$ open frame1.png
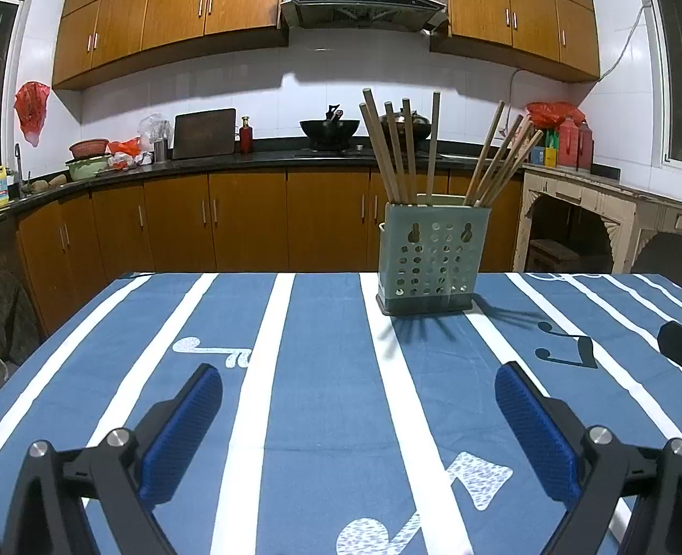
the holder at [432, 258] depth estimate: 0.40m
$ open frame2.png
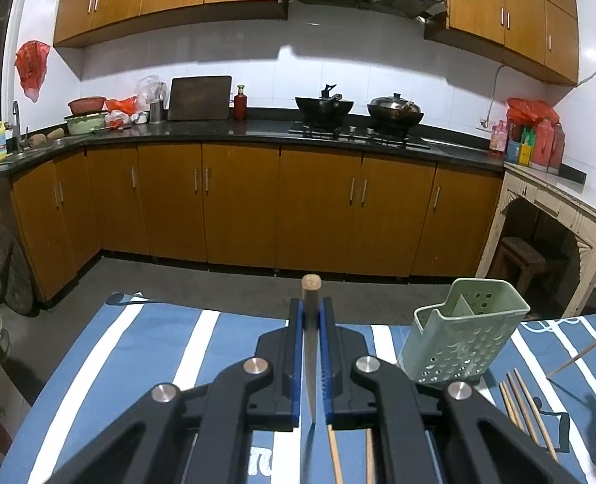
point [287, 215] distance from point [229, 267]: 0.50m
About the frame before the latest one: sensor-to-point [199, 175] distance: 1.43m
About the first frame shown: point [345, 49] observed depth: 1.70m
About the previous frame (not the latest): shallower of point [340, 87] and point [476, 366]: point [476, 366]
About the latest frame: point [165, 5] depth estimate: 1.14m
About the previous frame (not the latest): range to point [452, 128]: 1.89m
